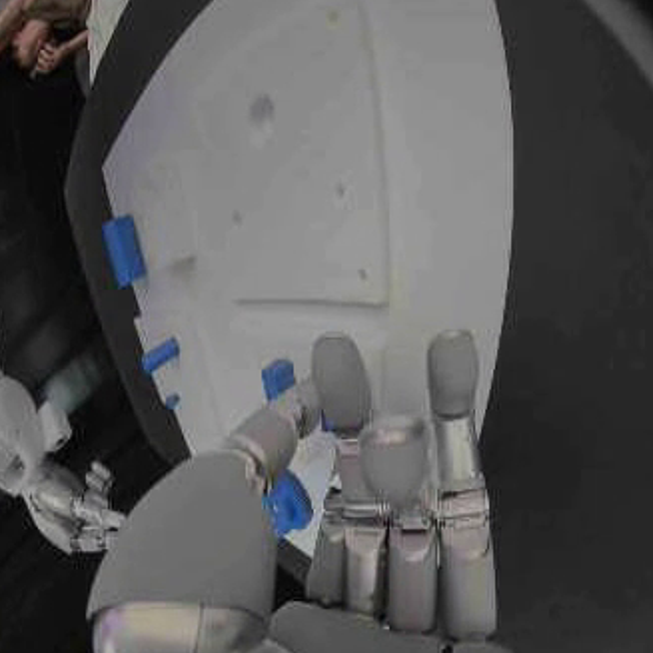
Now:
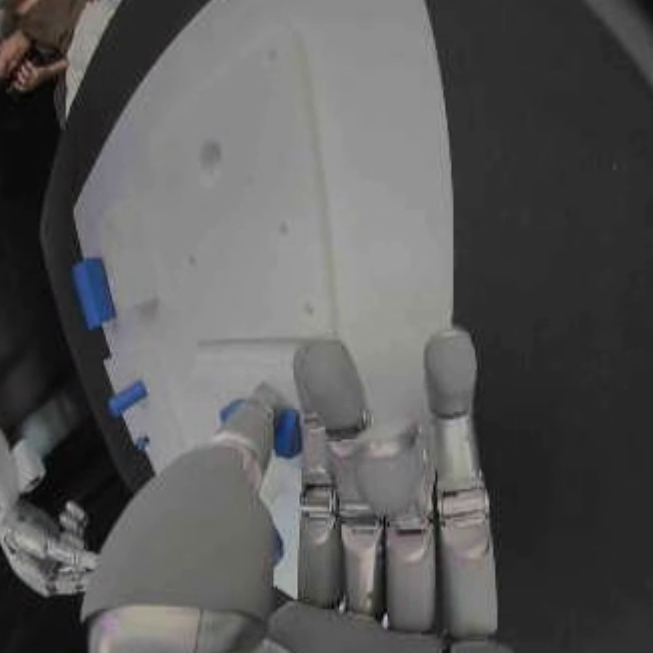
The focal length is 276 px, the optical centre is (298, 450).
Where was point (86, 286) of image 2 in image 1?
[116, 245]
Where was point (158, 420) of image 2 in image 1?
[190, 379]
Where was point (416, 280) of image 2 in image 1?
[474, 256]
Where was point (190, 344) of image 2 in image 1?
[230, 304]
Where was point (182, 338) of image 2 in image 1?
[221, 297]
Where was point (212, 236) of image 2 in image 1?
[259, 194]
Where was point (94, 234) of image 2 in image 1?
[126, 193]
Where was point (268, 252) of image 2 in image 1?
[321, 214]
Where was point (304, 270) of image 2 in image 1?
[359, 235]
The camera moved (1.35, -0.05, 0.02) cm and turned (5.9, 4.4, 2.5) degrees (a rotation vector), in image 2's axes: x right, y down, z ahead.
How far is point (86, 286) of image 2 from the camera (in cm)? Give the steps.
Match in image 1: (116, 245)
Lens distortion: too large to triangulate
Depth ≈ 22.0 cm
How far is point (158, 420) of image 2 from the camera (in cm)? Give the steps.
Match in image 1: (190, 379)
Lens distortion: too large to triangulate
Depth ≈ 29.5 cm
